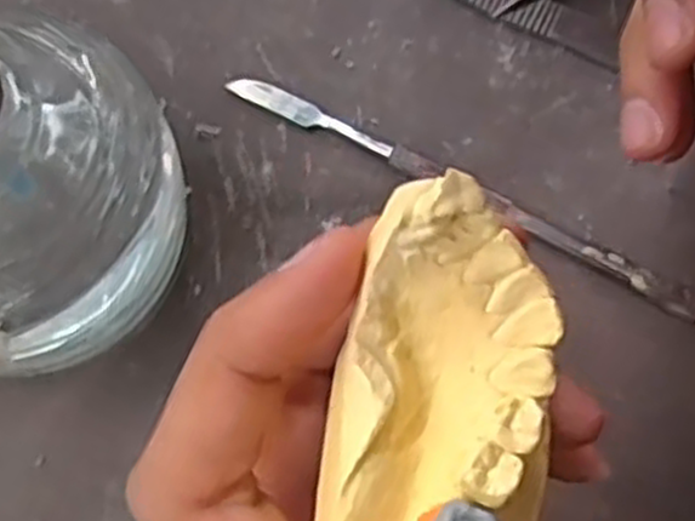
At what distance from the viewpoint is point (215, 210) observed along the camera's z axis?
227 millimetres

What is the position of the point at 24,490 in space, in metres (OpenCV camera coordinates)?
(-0.069, 0.049, 0.205)

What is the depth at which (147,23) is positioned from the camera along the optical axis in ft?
0.802

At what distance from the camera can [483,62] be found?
0.781 ft

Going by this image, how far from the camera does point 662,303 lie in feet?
0.698

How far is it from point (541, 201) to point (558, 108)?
1.05 inches

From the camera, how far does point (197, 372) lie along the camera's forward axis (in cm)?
12.7

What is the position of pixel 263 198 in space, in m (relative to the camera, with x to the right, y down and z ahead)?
(-0.020, -0.015, 0.227)

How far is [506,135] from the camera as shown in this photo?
0.756 feet

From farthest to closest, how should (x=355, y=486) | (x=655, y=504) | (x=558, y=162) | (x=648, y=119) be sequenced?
(x=558, y=162)
(x=655, y=504)
(x=648, y=119)
(x=355, y=486)

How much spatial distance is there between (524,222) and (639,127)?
0.155 ft

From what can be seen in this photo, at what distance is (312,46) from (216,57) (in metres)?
0.024

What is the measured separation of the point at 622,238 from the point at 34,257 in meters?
0.130

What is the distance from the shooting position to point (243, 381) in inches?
5.00

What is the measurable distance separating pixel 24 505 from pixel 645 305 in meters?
0.143

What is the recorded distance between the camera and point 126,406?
0.212 m

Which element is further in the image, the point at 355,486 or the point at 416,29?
the point at 416,29

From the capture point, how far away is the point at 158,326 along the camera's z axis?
0.217 meters

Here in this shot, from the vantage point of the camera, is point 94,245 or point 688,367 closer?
point 94,245

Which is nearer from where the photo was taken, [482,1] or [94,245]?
[94,245]

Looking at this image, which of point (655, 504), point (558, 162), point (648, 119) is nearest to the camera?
point (648, 119)

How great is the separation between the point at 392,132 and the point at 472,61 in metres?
0.029

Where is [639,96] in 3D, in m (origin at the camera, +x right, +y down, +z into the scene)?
(0.055, -0.031, 0.177)
